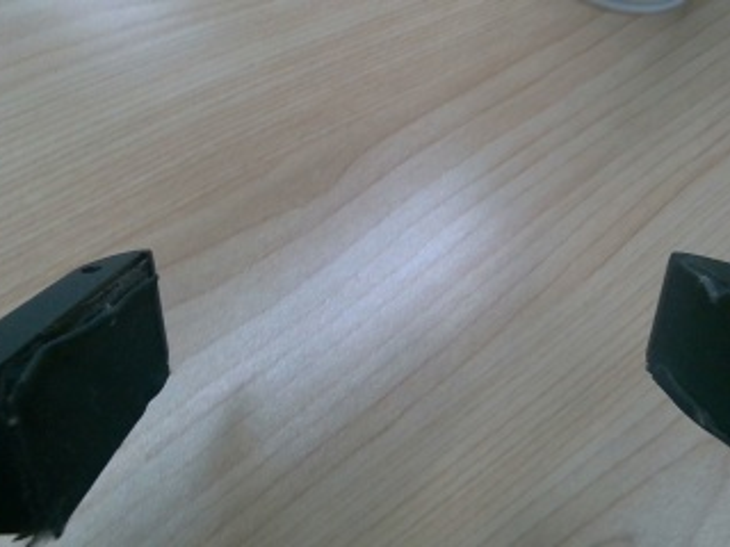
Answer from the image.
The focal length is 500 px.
Operator: Seen from the camera, which is farther off, pixel (628,445) or pixel (553,137)? Format: JSON
Robot: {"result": "pixel (553,137)"}
Operator: Estimate the real-world distance between pixel (628,445) and pixel (491,288). In millimetres, please. A rough figure will do. Format: JSON
Robot: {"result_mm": 55}
Operator: Compute the depth of pixel (343,381) in camera coordinates. In millimetres, please. A rough figure will do. Format: JSON
Robot: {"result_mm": 131}
Operator: How far would I have to move to get from pixel (229,254) to pixel (343,381) in a straight line? In millimetres, please. A rough figure will do. Format: JSON
Robot: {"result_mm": 50}
Operator: Straight-line distance, pixel (288,55) to pixel (553,137)? In millimetres, please. A rough figure will do. Format: JSON
Robot: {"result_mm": 99}
Operator: What's the camera depth reading for pixel (288,55)? In millimetres, please. A rough figure will do. Format: JSON
Robot: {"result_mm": 181}
Operator: Pixel (491,288): less than 70mm from camera? Format: JSON
Robot: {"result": false}
